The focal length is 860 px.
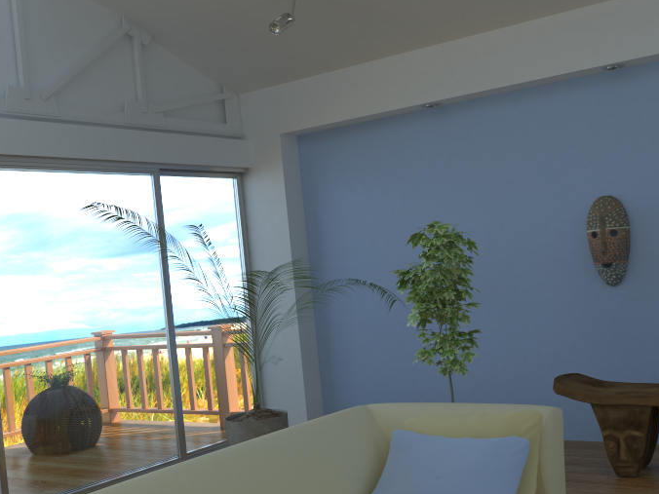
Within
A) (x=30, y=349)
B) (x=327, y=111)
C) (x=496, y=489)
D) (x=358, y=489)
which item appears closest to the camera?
(x=496, y=489)

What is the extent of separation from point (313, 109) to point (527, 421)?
3.63 m

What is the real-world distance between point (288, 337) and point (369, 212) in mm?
1100

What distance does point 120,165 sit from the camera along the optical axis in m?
5.50

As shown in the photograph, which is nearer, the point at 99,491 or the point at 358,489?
the point at 99,491

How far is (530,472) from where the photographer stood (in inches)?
112

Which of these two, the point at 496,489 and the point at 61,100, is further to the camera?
the point at 61,100

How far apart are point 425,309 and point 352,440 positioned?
1.35 metres

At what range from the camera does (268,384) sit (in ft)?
21.1

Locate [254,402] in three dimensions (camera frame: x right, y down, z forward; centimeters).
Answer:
(-45, 93, 517)

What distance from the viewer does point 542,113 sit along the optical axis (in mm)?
5314

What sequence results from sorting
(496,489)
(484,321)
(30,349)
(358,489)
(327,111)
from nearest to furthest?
(496,489) → (358,489) → (30,349) → (484,321) → (327,111)

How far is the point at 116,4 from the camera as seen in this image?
555cm

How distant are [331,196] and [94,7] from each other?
2.03 m

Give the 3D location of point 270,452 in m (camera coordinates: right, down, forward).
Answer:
(-0.20, 0.69, 2.87)

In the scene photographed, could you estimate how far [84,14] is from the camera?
5464 mm

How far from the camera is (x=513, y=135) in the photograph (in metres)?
5.43

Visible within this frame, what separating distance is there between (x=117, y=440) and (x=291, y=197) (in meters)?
2.12

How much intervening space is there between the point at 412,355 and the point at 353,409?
2.58m

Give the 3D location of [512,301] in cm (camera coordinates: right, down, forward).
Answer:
(117, 35, 548)

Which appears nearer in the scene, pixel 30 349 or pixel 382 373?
pixel 30 349

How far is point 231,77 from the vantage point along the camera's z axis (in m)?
6.25

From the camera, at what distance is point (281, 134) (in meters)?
6.29
